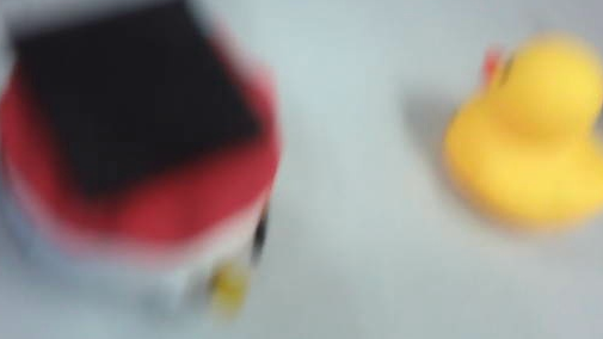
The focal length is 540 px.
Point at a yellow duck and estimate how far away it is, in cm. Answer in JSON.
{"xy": [525, 156], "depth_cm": 15.0}
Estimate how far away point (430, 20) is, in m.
0.198
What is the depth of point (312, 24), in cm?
18.3
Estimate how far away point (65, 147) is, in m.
0.086
